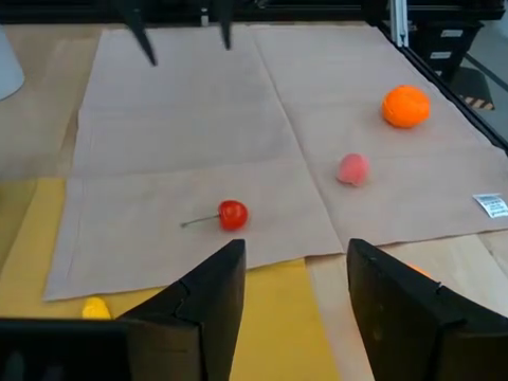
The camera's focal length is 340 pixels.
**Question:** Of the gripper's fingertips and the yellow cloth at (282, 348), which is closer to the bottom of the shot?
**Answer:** The yellow cloth at (282, 348) is nearer the bottom of the shot than the gripper's fingertips.

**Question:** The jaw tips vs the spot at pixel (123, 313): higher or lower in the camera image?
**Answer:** The jaw tips are higher in the camera image.

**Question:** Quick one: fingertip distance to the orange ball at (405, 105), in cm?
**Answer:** I'd put it at 34 cm.

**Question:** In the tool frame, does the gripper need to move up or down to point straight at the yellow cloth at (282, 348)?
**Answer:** You'd move down.

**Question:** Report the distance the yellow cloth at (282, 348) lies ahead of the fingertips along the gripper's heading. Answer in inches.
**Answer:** 3 in or so.

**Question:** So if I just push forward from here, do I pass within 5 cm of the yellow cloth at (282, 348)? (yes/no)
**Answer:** No

